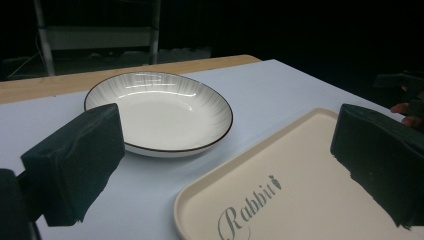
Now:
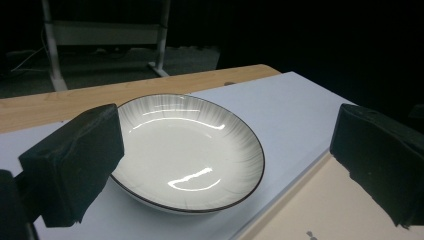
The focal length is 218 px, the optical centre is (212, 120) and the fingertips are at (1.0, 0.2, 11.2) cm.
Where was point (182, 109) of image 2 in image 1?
[163, 83]
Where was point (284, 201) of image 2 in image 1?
[250, 153]
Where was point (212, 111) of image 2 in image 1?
[190, 85]
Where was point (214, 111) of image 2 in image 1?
[192, 85]
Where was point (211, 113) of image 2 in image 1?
[189, 87]
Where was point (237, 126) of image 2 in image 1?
[212, 97]
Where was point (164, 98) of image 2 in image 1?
[146, 75]
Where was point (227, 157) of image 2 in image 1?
[202, 122]
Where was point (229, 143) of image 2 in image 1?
[205, 111]
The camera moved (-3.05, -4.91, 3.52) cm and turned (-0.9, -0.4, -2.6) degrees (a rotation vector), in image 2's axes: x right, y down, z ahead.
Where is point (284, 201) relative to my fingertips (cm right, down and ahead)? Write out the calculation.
Same point in image 1: (250, 153)
Lens distortion: small
With the camera's turn undone = (250, 153) rotated by (0.9, 0.4, 2.6) degrees = (250, 151)
Parallax in y = 151 - 201 = -50 px
Pixels from centre = 151 - 120 = 31 px
Depth = (focal length * move down - pixels from centre * move ahead) / parallax = (218 * (-4.91) - 31 * 3.52) / (-50) = (-1070.38 - 109.12) / (-50) = -1179.5 / (-50) = 23.6 cm
Right of the camera: about 7.9 cm
Down from the camera: about 8.9 cm
Offset = (right, down, depth) - fingertips = (7.9, 8.9, 23.6) - (1.0, 0.2, 11.2) = (6.9, 8.7, 12.4) cm
Between the fingers? no
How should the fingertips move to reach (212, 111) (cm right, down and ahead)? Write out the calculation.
Same point in image 1: (190, 85)
Lens distortion: small
With the camera's turn undone = (190, 85) rotated by (0.9, 0.4, 2.6) degrees = (193, 81)
Parallax in y = 81 - 111 = -30 px
Pixels from centre = 81 - 120 = -39 px
Depth = (focal length * move down - pixels from centre * move ahead) / parallax = (218 * (-4.91) - (-39) * 3.52) / (-30) = (-1070.38 - (-137.28)) / (-30) = -933.1 / (-30) = 31.1 cm
Right of the camera = (x - centre x) * depth / focal length = (212 - 212) * 31.1 / 218 = 0.0 cm
Down from the camera = (y - centre y) * depth / focal length = (111 - 120) * 31.1 / 218 = -1.3 cm
Offset = (right, down, depth) - fingertips = (0.0, -1.3, 31.1) - (1.0, 0.2, 11.2) = (-1.0, -1.5, 19.9) cm
Between the fingers? no
